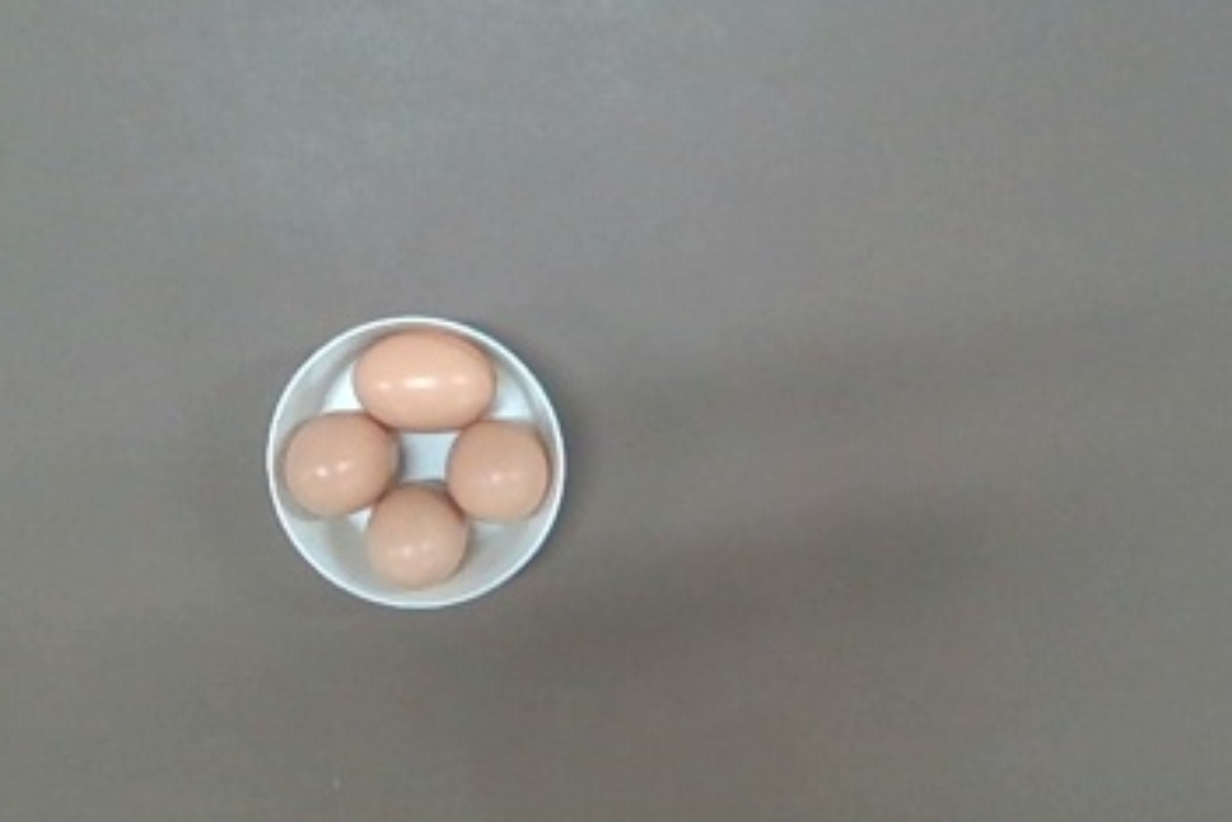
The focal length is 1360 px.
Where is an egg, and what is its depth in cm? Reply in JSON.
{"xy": [425, 383], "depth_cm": 54.2}
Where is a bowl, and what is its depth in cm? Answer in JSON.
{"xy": [334, 543], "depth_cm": 55.7}
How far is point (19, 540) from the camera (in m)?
0.597
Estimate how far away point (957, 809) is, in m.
0.615
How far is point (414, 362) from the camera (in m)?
0.541
